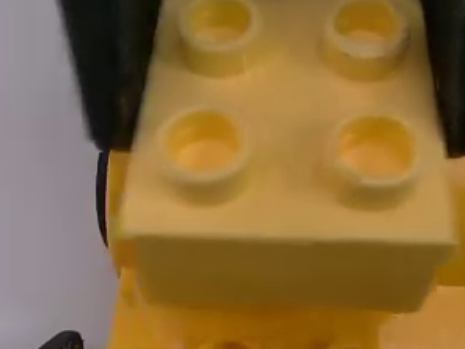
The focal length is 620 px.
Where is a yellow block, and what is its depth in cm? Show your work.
Pixel: (286, 183)
Endpoints: (136, 140), (442, 148)
Size in pixels = sqrt((442 - 136)^2 + (148 - 140)^2) = 306 px
True size ≈ 3.2 cm
Distance = focal length * true size / size in pixels = 620 * 3.2 / 306 = 6.5 cm
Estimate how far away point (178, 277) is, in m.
0.067
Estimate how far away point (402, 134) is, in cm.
6.4
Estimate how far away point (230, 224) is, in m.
0.060
